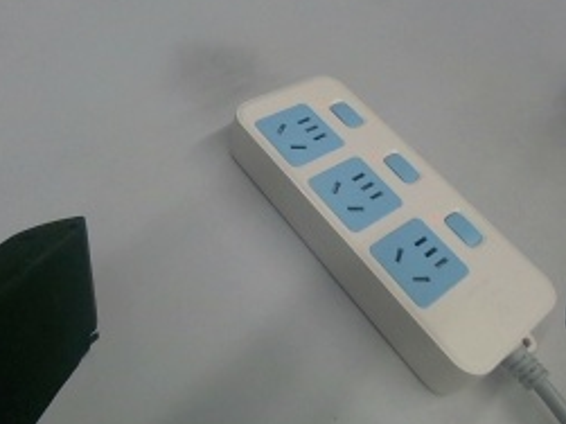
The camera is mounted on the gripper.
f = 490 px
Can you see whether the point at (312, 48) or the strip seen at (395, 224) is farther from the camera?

The point at (312, 48) is the more distant one.

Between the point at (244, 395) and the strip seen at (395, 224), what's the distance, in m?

My estimate is 0.098m.

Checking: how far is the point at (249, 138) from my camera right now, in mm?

Roughly 239mm.

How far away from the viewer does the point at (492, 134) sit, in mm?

It's about 321mm away.

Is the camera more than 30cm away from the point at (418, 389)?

no

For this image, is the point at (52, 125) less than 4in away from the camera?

no

